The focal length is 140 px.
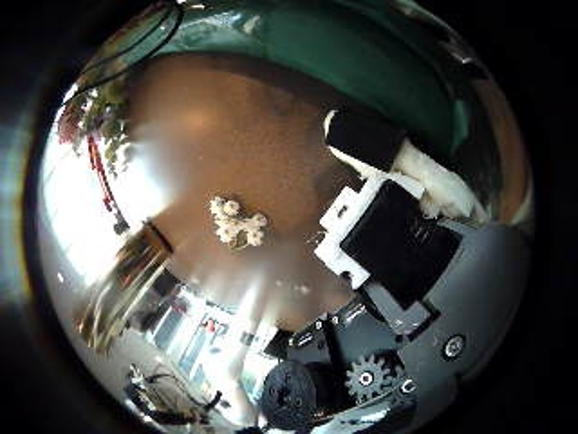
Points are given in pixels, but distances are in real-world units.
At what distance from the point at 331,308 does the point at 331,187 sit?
15.7cm

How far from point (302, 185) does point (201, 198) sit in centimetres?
7.7

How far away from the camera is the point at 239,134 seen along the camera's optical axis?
0.059 metres

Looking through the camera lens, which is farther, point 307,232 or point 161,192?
point 161,192

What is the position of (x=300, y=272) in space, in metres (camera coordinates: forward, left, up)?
(0.110, -0.013, -0.049)

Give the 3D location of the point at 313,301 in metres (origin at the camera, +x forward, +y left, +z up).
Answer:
(0.140, -0.033, -0.102)

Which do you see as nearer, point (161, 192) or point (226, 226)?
point (226, 226)

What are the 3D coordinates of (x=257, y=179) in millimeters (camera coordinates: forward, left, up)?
(71, 15, 18)

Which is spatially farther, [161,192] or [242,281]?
[242,281]

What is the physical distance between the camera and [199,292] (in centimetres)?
37.3

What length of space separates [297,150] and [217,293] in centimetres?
34.7

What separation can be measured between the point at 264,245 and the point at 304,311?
5.79 inches

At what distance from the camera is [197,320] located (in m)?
3.085

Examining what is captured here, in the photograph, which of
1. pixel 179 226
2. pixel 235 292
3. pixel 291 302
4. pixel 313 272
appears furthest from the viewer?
pixel 235 292

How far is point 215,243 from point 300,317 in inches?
7.40

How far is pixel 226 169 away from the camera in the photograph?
2.86 inches

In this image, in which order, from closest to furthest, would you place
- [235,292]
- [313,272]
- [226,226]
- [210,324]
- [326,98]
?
1. [326,98]
2. [226,226]
3. [313,272]
4. [235,292]
5. [210,324]

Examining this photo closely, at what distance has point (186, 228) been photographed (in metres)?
0.130

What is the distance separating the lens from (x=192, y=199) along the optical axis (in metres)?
0.098

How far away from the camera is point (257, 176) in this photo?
70 mm

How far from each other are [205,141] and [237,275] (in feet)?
0.491

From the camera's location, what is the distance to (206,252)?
146 mm

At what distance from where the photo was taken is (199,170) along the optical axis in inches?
3.11
